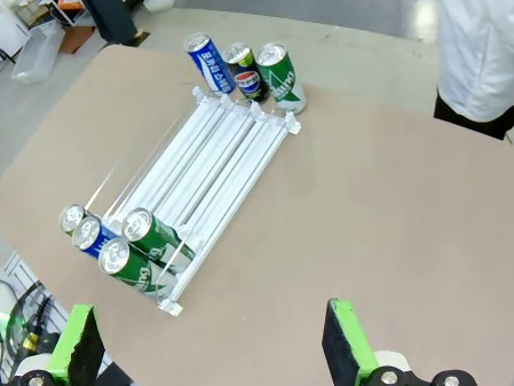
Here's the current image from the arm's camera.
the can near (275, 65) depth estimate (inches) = 25
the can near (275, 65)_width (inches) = 2
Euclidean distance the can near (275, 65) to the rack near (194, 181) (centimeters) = 25
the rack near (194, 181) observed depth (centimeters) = 73
